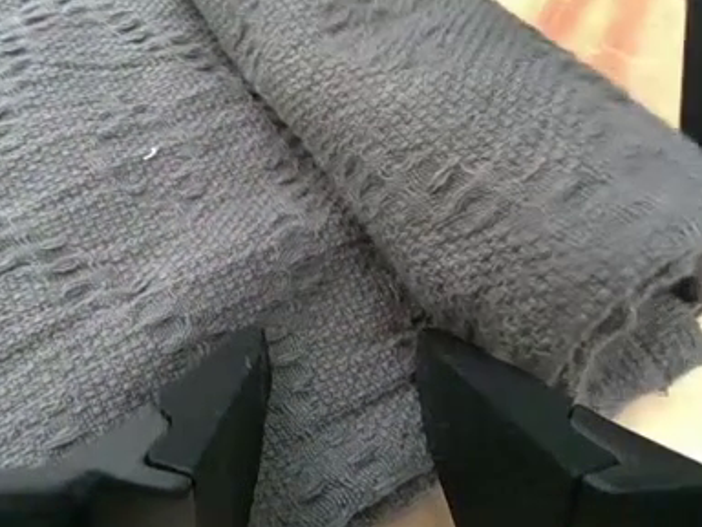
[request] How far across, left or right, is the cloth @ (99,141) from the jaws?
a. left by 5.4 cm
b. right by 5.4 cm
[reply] a. left by 5.4 cm
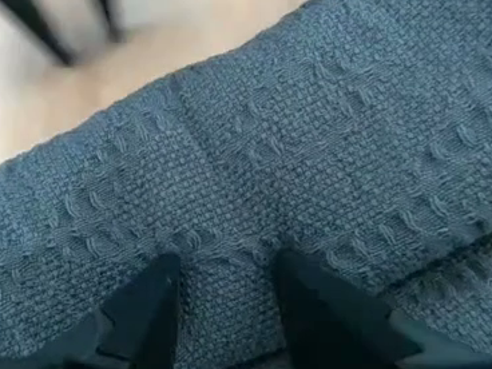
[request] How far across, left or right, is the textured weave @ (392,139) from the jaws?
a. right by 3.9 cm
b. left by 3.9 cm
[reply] a. right by 3.9 cm
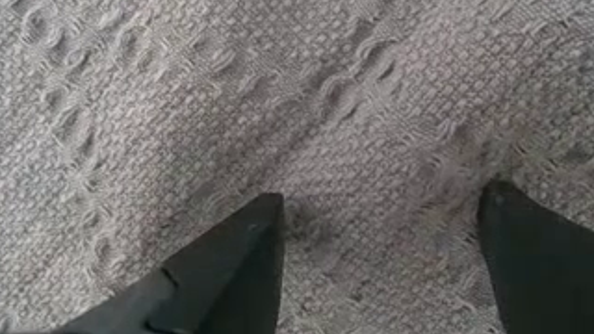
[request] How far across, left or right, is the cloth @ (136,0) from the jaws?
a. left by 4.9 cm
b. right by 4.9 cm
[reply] a. left by 4.9 cm
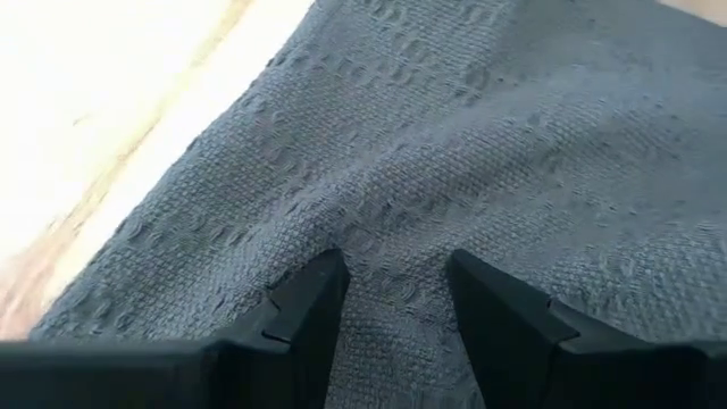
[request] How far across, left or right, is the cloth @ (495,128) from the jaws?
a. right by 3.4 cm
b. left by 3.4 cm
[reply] a. right by 3.4 cm
